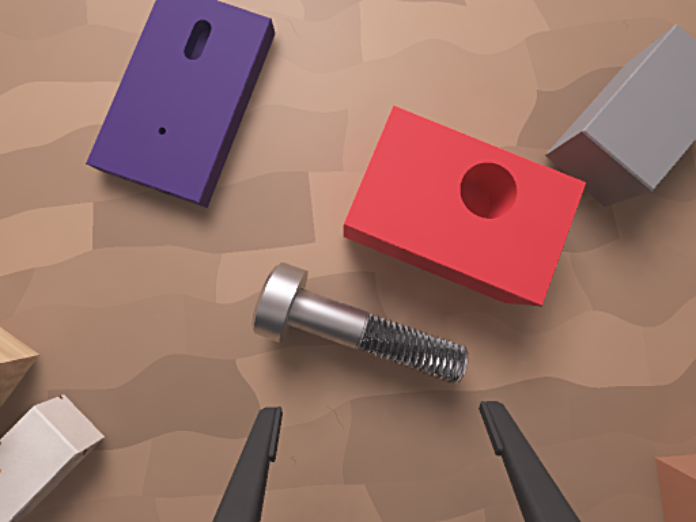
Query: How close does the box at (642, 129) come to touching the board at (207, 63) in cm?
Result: 17.4
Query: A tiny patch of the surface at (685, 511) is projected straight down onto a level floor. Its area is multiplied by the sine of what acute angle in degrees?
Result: 0
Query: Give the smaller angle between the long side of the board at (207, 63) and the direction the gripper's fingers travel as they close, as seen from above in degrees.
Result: 69
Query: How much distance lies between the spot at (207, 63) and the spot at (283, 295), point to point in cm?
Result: 13.9
